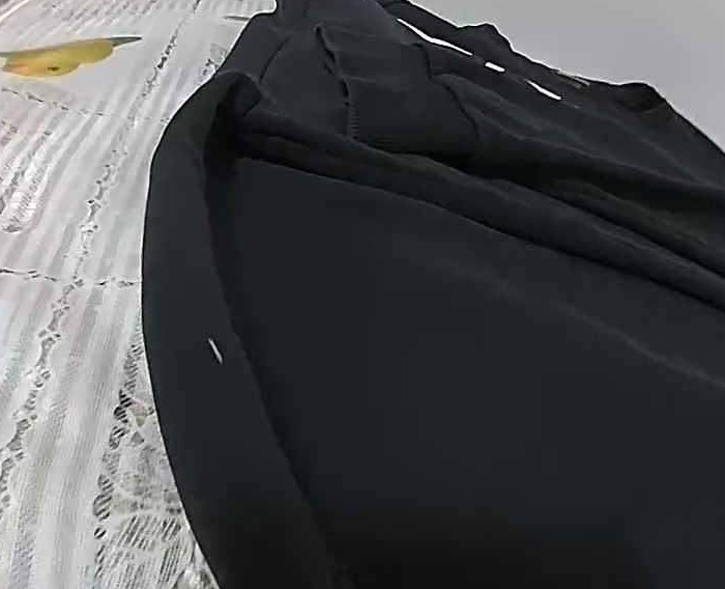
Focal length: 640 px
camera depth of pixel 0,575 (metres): 0.10
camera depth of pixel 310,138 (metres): 0.23
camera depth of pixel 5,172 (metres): 0.21
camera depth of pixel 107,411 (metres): 0.14
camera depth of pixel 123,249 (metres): 0.19
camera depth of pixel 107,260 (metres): 0.19
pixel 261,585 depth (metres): 0.10
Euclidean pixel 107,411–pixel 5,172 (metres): 0.12
